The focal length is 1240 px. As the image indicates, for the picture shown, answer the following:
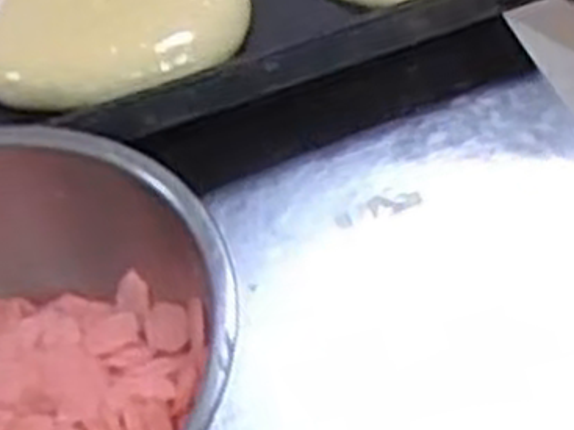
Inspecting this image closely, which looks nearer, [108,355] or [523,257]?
[108,355]

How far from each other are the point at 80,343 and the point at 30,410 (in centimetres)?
4.3

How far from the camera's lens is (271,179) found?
2.007 feet

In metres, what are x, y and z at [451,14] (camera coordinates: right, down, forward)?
(0.087, -0.106, 0.649)

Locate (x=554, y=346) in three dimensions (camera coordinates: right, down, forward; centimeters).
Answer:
(13.7, 6.7, 62.8)

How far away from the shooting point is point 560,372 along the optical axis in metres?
0.630

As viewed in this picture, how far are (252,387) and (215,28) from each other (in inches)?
7.78

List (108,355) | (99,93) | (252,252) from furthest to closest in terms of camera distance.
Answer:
1. (99,93)
2. (252,252)
3. (108,355)

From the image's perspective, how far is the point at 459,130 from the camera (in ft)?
2.013

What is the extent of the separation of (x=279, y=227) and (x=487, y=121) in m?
0.118

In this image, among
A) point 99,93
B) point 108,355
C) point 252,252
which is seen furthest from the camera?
point 99,93

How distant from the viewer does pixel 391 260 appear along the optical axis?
609 millimetres

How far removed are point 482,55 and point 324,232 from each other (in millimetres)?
156

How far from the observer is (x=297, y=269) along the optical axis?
0.596m

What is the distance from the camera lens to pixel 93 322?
0.548 metres

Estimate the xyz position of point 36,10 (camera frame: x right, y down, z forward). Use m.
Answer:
(-0.138, -0.114, 0.696)

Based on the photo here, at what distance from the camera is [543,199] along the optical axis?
0.609m

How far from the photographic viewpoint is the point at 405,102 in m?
0.679

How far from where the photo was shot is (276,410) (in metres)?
0.609

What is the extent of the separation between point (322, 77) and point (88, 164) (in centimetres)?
16.1

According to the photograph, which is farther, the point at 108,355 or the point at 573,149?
the point at 573,149

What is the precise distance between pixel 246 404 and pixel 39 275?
0.389 feet

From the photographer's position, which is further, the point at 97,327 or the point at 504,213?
the point at 504,213
